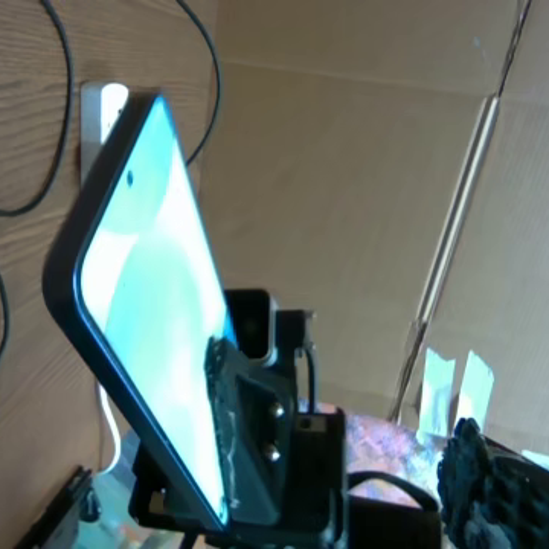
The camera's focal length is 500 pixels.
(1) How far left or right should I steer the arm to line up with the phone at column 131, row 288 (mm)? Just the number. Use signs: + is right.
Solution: -18
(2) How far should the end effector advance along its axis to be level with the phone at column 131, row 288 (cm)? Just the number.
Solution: 3.2
